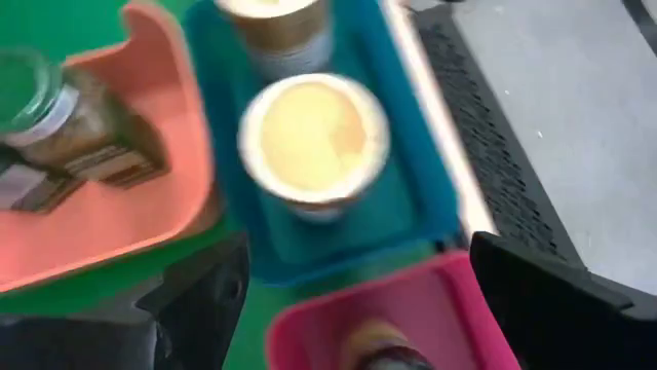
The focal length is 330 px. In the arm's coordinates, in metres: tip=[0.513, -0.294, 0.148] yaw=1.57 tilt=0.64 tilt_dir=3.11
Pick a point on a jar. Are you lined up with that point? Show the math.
Jar: pixel (72, 127)
Spot straight below the gripper: (350, 258)
Gap right in the picture ~ -0.138 m
Gap up in the picture ~ 0.060 m
Picture right, in the arm's axes = (cos(yaw), sin(yaw)) = (cos(1.57), sin(1.57)) = (0.001, 1.000)
Picture up, in the arm's axes = (-sin(yaw), cos(yaw)) = (-1.000, 0.001)
Move = gap right * picture right + gap up * picture up = -0.138 * (0.001, 1.000) + 0.060 * (-1.000, 0.001) = (-0.060, -0.138) m
Target = tip + move = (0.513, -0.294) + (-0.060, -0.138) = (0.453, -0.432) m
Distance to move = sqrt((-0.060)**2 + (-0.138)**2) = 0.150 m
Lined up (within 0.02 m)? 0.150 >= 0.02, so no
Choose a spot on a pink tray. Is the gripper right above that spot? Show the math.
Pink tray: pixel (108, 222)
Spot straight below the gripper: (350, 258)
Gap right in the picture ~ -0.171 m
Gap up in the picture ~ 0.029 m
Picture right, in the arm's axes = (cos(yaw), sin(yaw)) = (cos(1.57), sin(1.57)) = (0.001, 1.000)
Picture up, in the arm's axes = (-sin(yaw), cos(yaw)) = (-1.000, 0.001)
Move = gap right * picture right + gap up * picture up = -0.171 * (0.001, 1.000) + 0.029 * (-1.000, 0.001) = (-0.029, -0.171) m
Target = tip + move = (0.513, -0.294) + (-0.029, -0.171) = (0.484, -0.465) m
Distance to move = sqrt((-0.029)**2 + (-0.171)**2) = 0.173 m
Lined up (within 0.02 m)? 0.173 >= 0.02, so no
